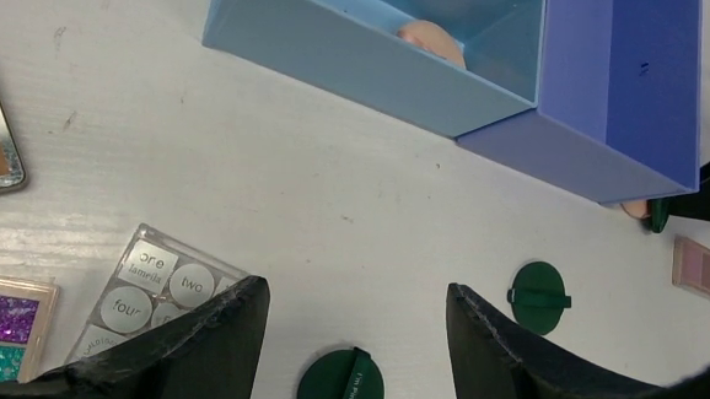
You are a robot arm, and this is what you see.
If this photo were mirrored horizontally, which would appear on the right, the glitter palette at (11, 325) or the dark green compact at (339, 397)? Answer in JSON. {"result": "the glitter palette"}
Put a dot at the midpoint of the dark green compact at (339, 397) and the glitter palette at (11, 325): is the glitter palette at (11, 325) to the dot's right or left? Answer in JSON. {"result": "left"}
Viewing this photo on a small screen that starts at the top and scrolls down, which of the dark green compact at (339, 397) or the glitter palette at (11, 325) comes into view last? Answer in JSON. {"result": "the dark green compact"}
